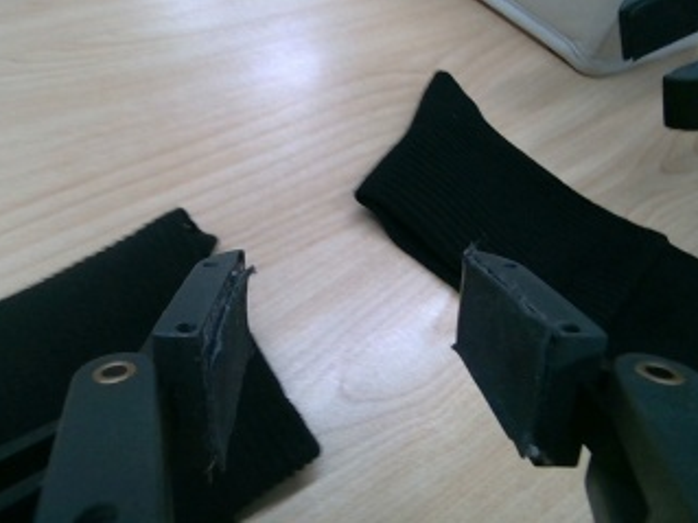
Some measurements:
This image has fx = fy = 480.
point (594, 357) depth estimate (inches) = 2.9
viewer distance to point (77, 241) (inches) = 6.8
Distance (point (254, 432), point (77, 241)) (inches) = 4.0
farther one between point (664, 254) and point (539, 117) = point (539, 117)
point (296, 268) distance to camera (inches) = 7.1
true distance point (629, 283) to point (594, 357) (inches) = 5.6
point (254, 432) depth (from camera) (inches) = 5.4
